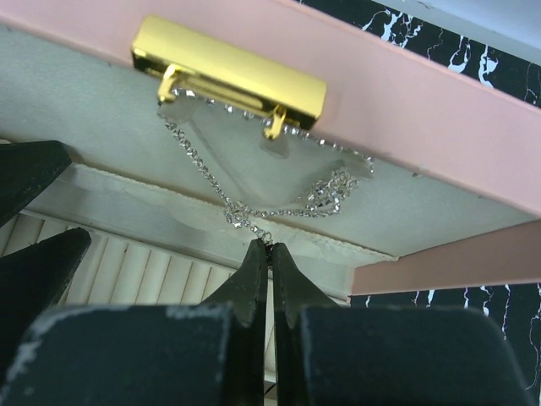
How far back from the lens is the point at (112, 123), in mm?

approx. 123 mm

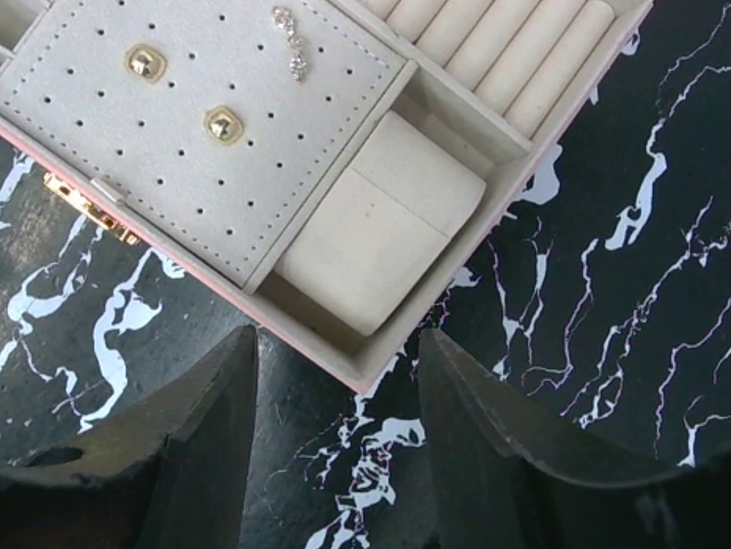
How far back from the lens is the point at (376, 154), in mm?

approx. 205 mm

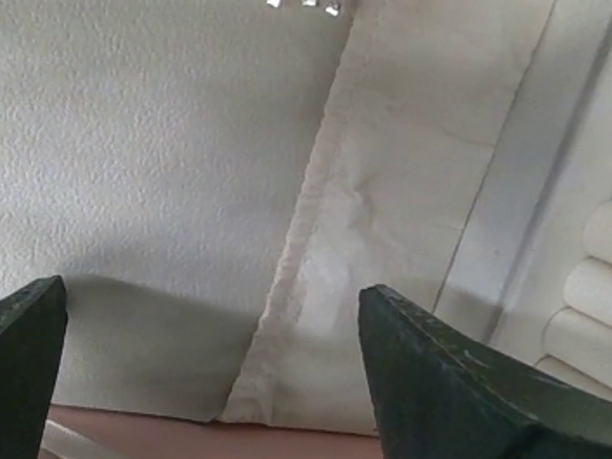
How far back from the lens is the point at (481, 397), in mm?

approx. 89 mm

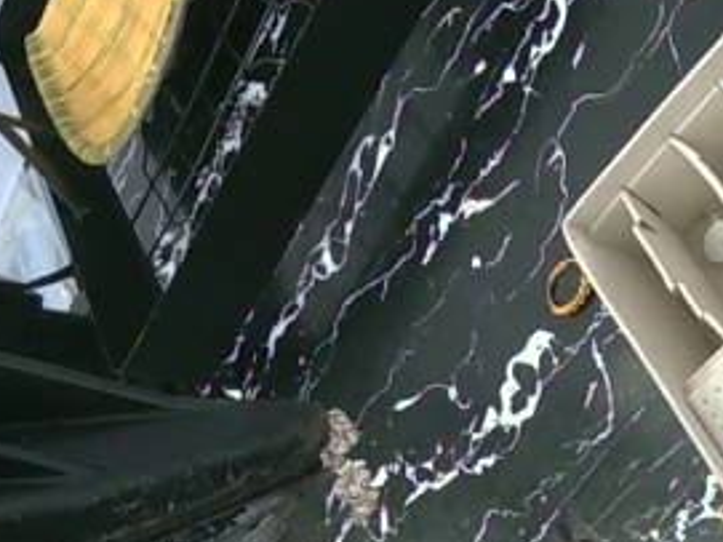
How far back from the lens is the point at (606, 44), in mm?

approx. 426 mm

